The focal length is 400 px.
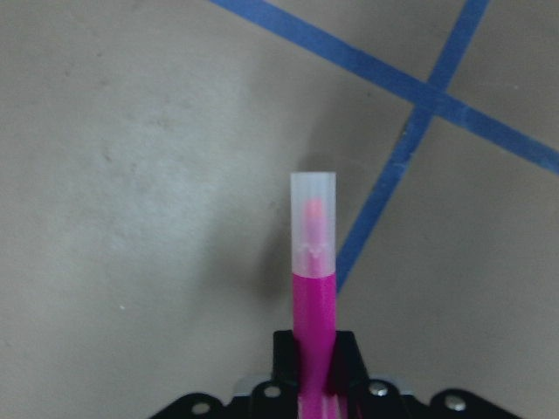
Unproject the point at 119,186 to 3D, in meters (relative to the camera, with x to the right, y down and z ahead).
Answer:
(-0.073, -0.011, 0.181)

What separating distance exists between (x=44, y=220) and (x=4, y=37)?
0.078 m

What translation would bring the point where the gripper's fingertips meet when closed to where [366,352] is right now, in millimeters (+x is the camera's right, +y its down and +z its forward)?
(31, 16, 50)

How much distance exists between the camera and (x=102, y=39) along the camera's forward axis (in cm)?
16.8

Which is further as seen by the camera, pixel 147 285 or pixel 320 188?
pixel 147 285

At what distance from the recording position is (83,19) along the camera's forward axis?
166 mm

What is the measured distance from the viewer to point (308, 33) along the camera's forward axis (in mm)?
174

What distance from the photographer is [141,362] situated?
0.659 ft

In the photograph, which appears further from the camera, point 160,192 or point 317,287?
point 160,192

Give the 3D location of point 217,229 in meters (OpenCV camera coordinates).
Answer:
(-0.030, 0.008, 0.189)

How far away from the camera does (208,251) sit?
0.191 metres

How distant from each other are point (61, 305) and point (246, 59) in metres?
0.142

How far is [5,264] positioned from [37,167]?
49mm

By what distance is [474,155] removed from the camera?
0.193 metres

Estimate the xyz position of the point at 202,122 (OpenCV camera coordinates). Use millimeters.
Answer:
(-35, -39, 179)

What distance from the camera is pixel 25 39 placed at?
0.166 metres

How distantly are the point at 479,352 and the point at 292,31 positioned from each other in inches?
7.39

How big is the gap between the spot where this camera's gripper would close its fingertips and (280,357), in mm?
29

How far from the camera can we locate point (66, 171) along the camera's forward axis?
0.178 metres

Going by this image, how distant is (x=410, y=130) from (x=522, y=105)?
5.5 cm

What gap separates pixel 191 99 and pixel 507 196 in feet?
0.515

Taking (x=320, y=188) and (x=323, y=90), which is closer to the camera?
(x=320, y=188)

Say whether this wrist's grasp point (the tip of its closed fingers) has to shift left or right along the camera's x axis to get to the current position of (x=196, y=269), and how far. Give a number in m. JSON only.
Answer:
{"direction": "left", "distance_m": 0.053}

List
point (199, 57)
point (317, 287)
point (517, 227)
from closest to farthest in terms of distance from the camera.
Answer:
point (317, 287), point (199, 57), point (517, 227)

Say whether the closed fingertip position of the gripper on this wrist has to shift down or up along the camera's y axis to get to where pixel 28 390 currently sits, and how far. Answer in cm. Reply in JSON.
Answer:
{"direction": "down", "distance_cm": 3.1}

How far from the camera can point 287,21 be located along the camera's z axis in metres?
0.173

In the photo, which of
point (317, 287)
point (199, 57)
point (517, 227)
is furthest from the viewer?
point (517, 227)
